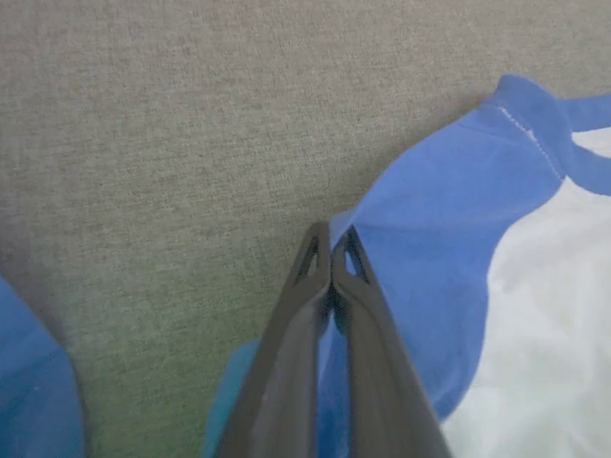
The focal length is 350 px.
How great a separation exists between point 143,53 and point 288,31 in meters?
0.056

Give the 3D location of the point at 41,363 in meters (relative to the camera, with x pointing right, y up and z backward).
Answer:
(-0.076, -0.039, -0.102)

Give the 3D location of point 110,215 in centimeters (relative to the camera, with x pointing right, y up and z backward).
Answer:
(-6.3, 0.5, -11.3)

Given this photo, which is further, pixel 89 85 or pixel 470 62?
pixel 470 62

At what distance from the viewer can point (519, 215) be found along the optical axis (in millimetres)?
149

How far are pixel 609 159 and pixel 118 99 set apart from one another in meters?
0.225

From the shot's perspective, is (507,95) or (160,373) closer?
(160,373)

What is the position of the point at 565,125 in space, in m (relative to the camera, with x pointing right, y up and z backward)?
(0.123, 0.049, -0.153)

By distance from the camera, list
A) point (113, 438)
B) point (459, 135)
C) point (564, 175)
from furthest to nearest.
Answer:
point (564, 175) → point (459, 135) → point (113, 438)

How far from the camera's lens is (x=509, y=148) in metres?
0.145

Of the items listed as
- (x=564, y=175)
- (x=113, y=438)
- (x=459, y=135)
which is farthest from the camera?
(x=564, y=175)

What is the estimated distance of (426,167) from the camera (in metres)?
0.128

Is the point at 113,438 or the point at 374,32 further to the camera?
the point at 374,32

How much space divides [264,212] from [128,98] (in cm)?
6.2

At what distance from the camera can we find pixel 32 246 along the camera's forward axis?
0.355 feet

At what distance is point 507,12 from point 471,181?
98 millimetres

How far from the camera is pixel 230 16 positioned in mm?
133

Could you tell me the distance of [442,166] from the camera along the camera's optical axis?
0.131 m

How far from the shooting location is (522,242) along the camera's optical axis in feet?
0.486

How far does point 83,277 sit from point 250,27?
0.356ft

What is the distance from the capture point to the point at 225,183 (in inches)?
4.78

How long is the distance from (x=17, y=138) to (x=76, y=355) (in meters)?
0.072

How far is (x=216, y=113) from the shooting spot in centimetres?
12.4
